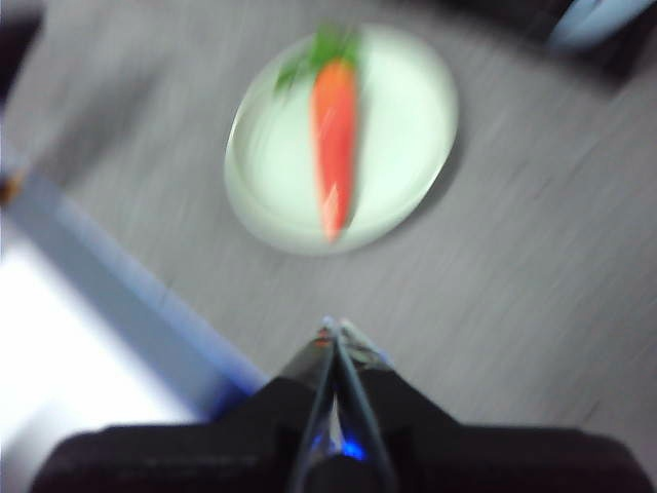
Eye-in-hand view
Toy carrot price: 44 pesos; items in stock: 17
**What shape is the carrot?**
It is long and thin, tapering to a narrow tip.

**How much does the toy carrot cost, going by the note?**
44 pesos

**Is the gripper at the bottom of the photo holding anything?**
It doesn't appear to be holding anything, as its jaws look closed with no clear object between them.

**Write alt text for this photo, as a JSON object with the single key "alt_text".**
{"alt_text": "Blurry view from above a gripper of an orange carrot with a green top on a pale plate, set on a grey surface."}

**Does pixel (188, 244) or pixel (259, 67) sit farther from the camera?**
Probably pixel (259, 67).

